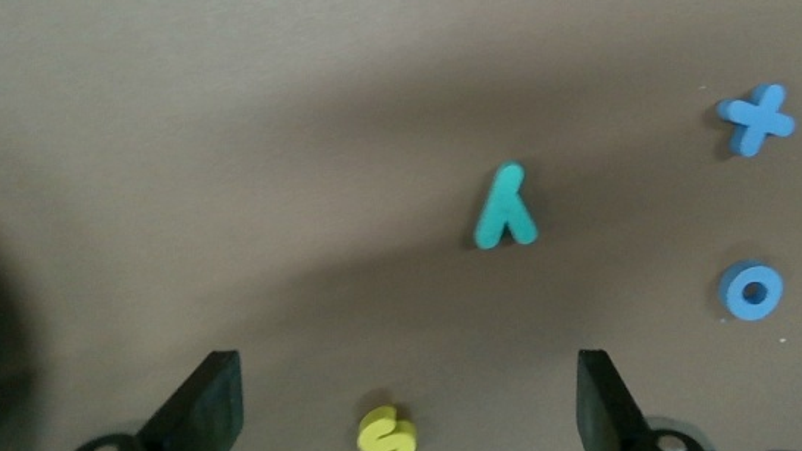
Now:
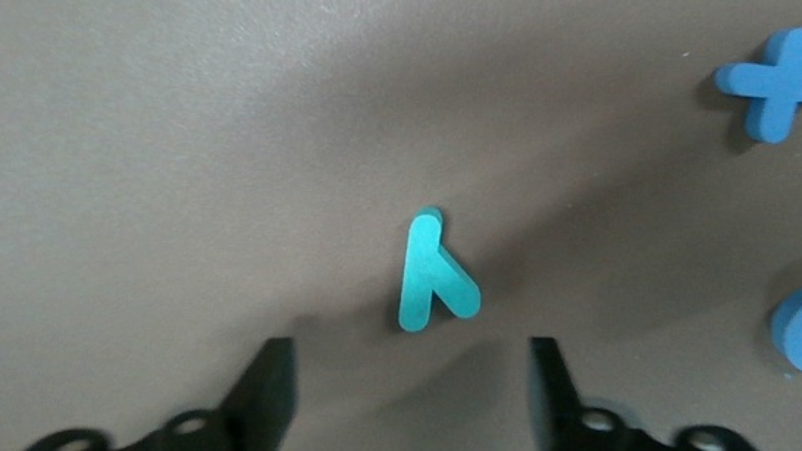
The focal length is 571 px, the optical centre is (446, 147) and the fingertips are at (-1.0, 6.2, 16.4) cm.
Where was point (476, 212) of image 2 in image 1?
[543, 171]
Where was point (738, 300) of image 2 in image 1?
[701, 261]
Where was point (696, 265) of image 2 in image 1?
[680, 233]
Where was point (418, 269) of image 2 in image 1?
[498, 204]
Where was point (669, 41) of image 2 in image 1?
[693, 77]
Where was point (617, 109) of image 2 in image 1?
[650, 116]
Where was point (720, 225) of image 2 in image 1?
[700, 207]
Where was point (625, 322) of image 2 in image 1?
[624, 266]
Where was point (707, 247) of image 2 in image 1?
[689, 221]
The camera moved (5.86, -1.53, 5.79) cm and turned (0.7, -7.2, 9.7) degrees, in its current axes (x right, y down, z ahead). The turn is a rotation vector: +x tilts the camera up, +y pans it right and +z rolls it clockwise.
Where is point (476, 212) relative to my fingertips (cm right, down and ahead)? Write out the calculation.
Same point in image 1: (543, 171)
Lens distortion: small
Without the rotation = (543, 171) rotated by (-0.7, 7.2, -9.7) degrees = (622, 155)
Shift in x = 622 - 476 = 146 px
Pixels from centre = 622 - 446 = 176 px
Depth = (focal length * move right - pixels from centre * move ahead) / shift = (571 * 5.86 - 176 * 5.79) / 146 = (3346.06 - 1019.04) / 146 = 2327.02 / 146 = 15.9 cm
Right of the camera = (x - centre x) * depth / focal length = (476 - 446) * 15.9 / 571 = 0.8 cm
Down from the camera = (y - centre y) * depth / focal length = (212 - 147) * 15.9 / 571 = 1.8 cm
From the fingertips = (right, down, depth) - fingertips = (0.8, 1.8, 15.9) - (-1.0, 6.2, 16.4) = (1.8, -4.4, -0.5) cm
Would closing now pinch that exact spot? no
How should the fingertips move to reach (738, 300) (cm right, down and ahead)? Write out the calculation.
Same point in image 1: (701, 261)
Lens distortion: small
Without the rotation = (701, 261) rotated by (-0.7, 7.2, -9.7) degrees = (811, 222)
Shift in y = 222 - 300 = -78 px
Pixels from centre = 222 - 147 = 75 px
Depth = (focal length * move down - pixels from centre * move ahead) / shift = (571 * (-1.53) - 75 * 5.79) / (-78) = (-873.63 - 434.25) / (-78) = -1307.88 / (-78) = 16.8 cm
Right of the camera = (x - centre x) * depth / focal length = (738 - 446) * 16.8 / 571 = 8.6 cm
Down from the camera = (y - centre y) * depth / focal length = (300 - 147) * 16.8 / 571 = 4.5 cm
From the fingertips = (right, down, depth) - fingertips = (8.6, 4.5, 16.8) - (-1.0, 6.2, 16.4) = (9.6, -1.7, 0.4) cm
Would closing now pinch that exact spot? no
